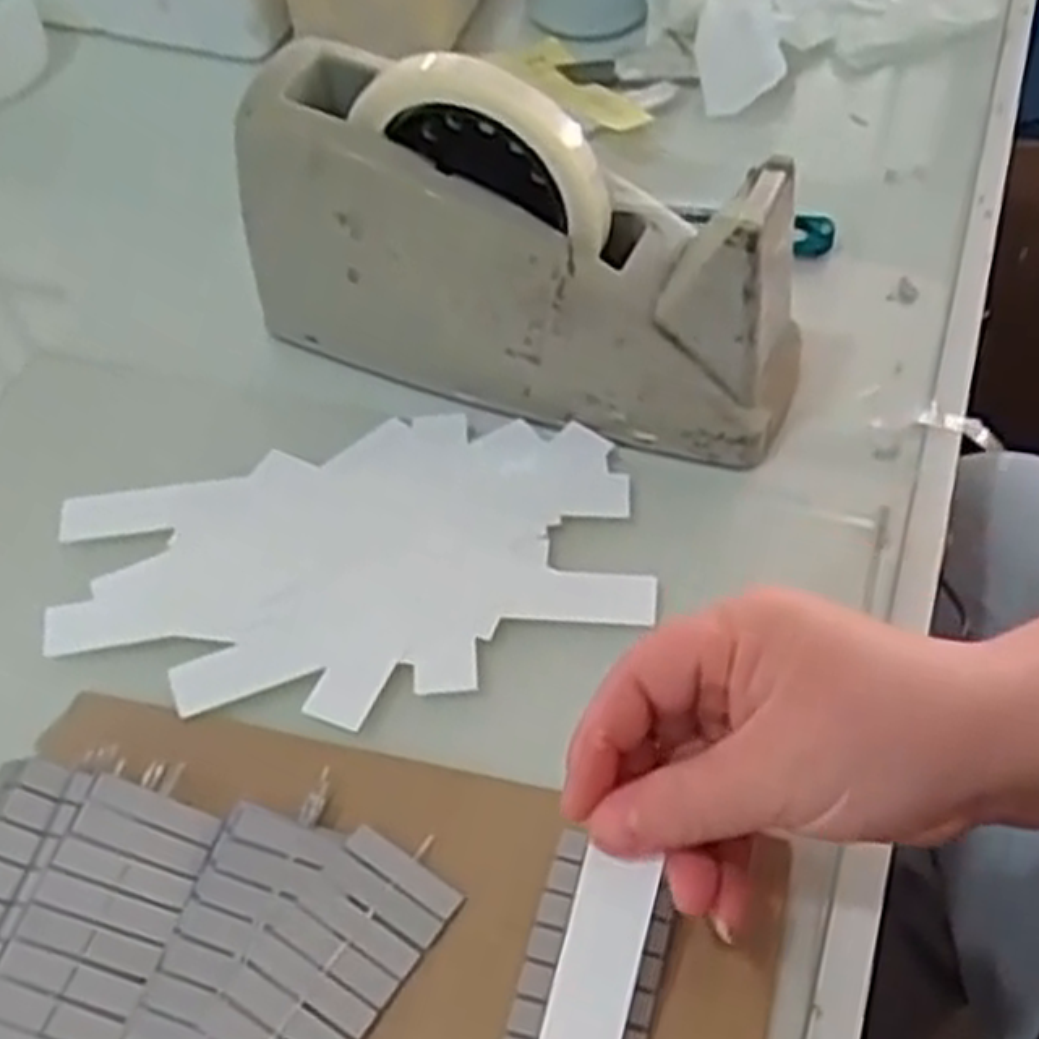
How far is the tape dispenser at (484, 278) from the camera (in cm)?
46.7
